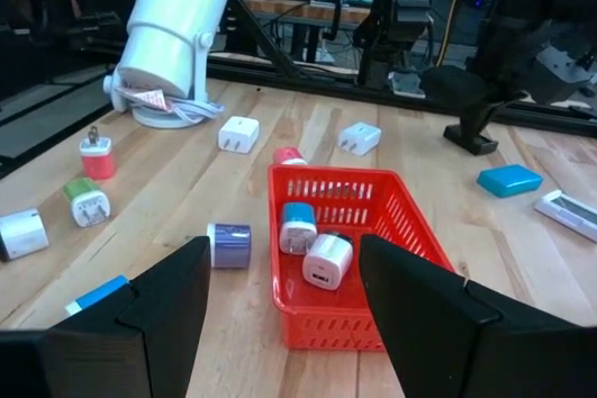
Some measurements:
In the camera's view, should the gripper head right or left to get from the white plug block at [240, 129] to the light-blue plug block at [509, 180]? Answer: right
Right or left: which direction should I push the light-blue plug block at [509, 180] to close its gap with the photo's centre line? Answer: left
